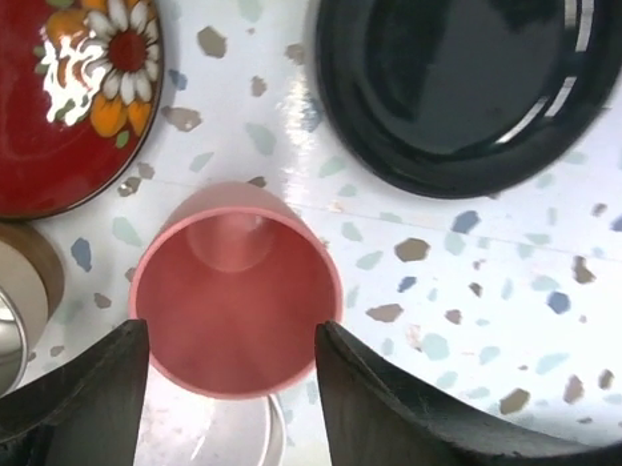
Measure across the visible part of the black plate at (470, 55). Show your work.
Real size ≈ 14.5 cm
Opposite edges: (318, 69), (620, 69)
Size in the image = 620 − 318 = 302 px
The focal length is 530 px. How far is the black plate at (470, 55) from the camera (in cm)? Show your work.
Distance from the camera = focal length × real size ÷ size in the image = 530 × 14.5 ÷ 302 = 25.4 cm
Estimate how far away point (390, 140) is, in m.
0.27
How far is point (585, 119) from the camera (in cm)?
25.7
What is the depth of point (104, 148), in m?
0.26
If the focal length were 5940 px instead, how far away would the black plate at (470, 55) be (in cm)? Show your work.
Distance from the camera = focal length × real size ÷ size in the image = 5940 × 14.5 ÷ 302 = 285.2 cm
